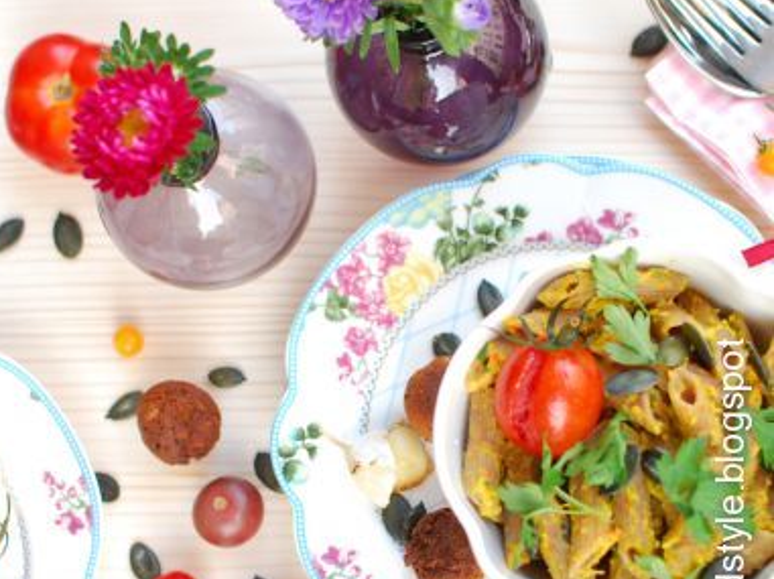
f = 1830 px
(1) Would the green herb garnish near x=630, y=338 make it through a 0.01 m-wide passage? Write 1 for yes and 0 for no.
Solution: 0
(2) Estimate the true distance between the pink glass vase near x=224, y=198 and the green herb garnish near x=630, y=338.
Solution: approx. 0.159 m
